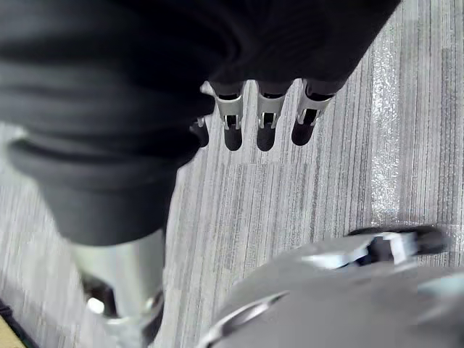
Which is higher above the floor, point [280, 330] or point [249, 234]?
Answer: point [280, 330]
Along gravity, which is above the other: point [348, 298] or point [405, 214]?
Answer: point [348, 298]
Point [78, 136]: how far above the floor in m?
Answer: approximately 0.578 m
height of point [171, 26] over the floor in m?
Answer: approximately 0.572 m
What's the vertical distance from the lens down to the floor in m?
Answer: approximately 0.602 m
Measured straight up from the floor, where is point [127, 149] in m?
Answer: approximately 0.570 m
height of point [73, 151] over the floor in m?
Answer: approximately 0.578 m
